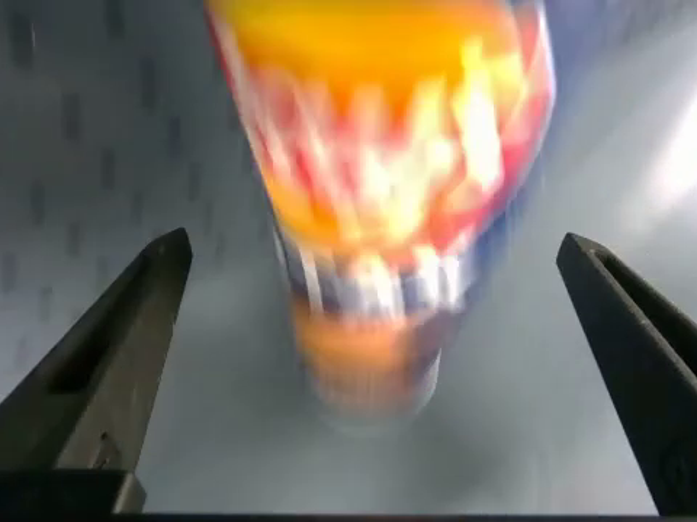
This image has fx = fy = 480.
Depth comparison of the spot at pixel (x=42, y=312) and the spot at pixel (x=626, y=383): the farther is the spot at pixel (x=42, y=312).
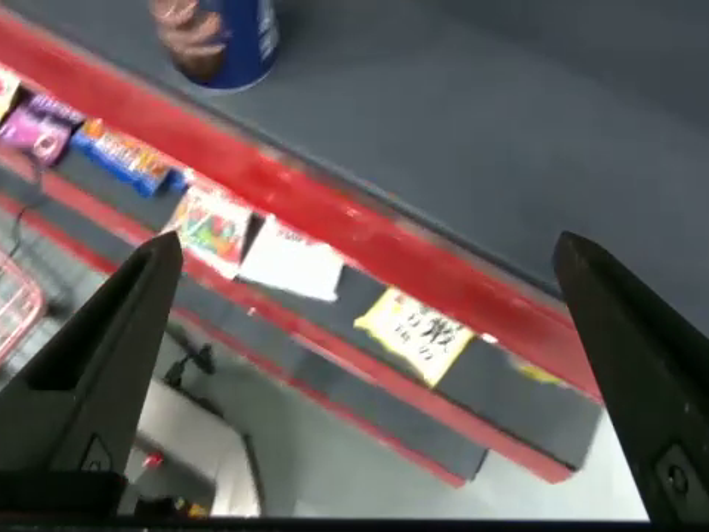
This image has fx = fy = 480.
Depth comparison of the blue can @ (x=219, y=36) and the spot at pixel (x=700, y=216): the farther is the spot at pixel (x=700, y=216).
